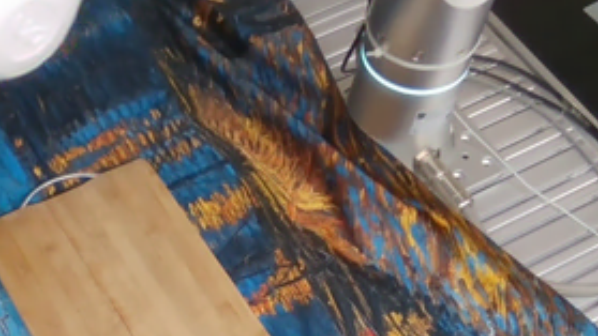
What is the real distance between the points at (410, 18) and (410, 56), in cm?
5.0
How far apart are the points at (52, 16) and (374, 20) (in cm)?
51.6
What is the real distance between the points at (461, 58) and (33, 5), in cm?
58.8
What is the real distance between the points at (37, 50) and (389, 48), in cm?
51.4
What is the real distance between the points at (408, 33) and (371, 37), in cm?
6.1
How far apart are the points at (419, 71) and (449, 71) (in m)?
0.035
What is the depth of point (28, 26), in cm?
66.9
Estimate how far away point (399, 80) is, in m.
1.099
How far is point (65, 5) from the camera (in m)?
0.678
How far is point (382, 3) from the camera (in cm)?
105.2
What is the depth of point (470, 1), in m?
0.996
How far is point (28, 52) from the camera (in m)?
0.686
